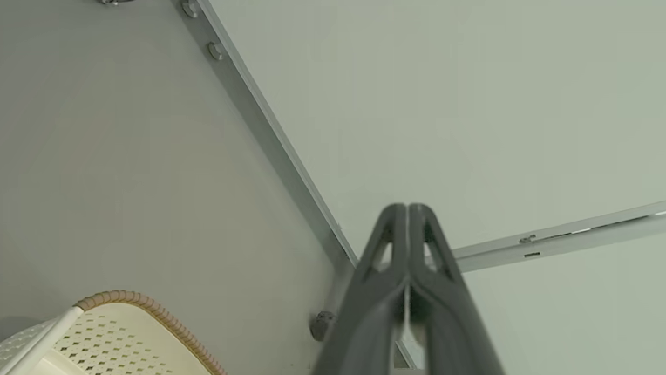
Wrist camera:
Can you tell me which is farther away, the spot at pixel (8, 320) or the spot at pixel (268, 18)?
spot at pixel (268, 18)
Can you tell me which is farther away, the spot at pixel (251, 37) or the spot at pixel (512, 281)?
spot at pixel (512, 281)
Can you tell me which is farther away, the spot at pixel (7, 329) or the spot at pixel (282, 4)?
spot at pixel (282, 4)
